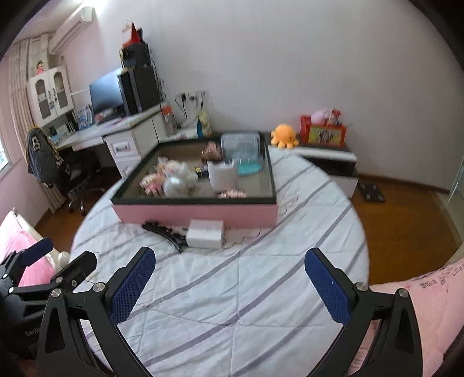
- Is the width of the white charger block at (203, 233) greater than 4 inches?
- no
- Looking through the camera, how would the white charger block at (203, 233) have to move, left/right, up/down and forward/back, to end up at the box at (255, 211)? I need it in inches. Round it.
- 3 inches right; 1 inch up; 0 inches back
